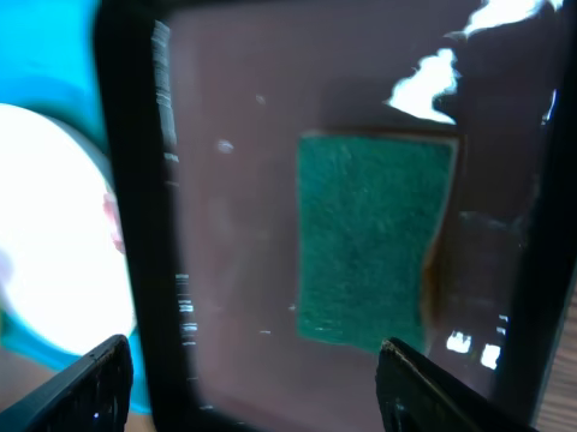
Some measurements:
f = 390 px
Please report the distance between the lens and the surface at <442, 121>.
15.7 cm
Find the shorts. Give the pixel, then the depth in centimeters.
I don't see any shorts in this image.
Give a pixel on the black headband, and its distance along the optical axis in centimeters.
I can't see the black headband here.
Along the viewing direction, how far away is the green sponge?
15.8 cm
